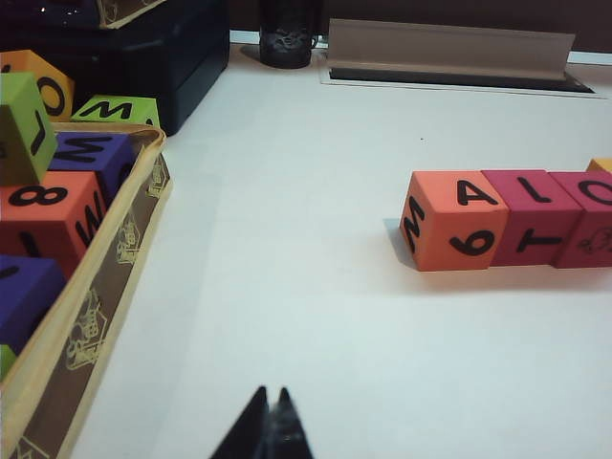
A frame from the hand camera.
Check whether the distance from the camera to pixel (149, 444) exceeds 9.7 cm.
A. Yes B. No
A.
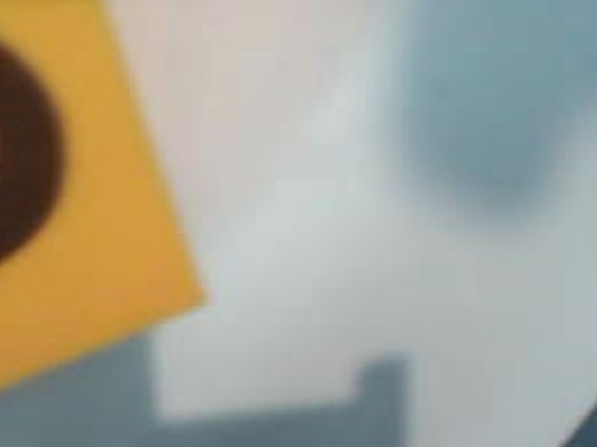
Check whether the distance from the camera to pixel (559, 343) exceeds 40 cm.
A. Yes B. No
B.
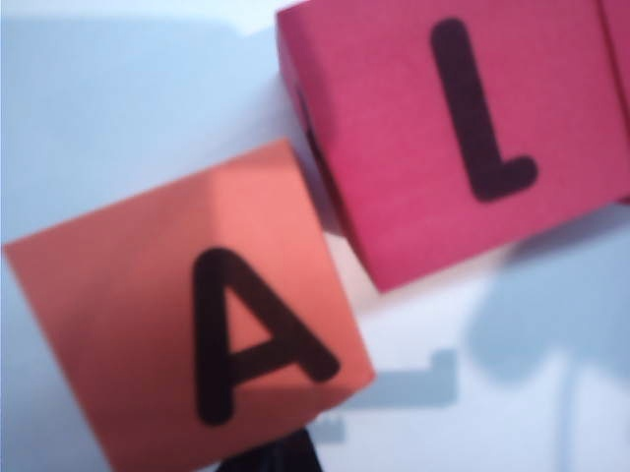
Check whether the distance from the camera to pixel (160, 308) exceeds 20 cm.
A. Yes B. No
B.
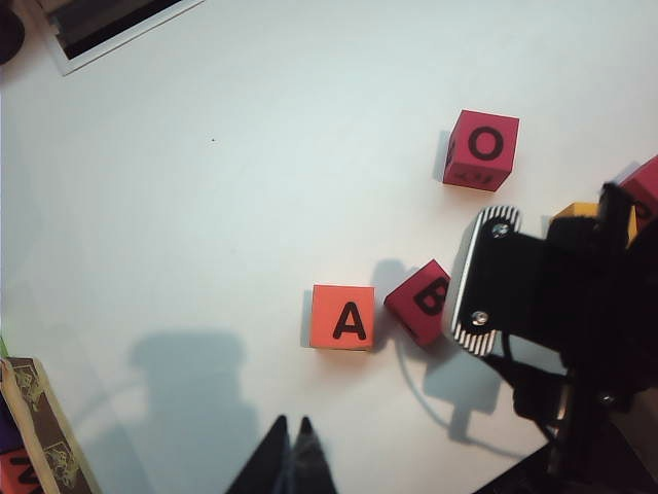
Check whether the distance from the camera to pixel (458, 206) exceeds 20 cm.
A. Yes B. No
A.
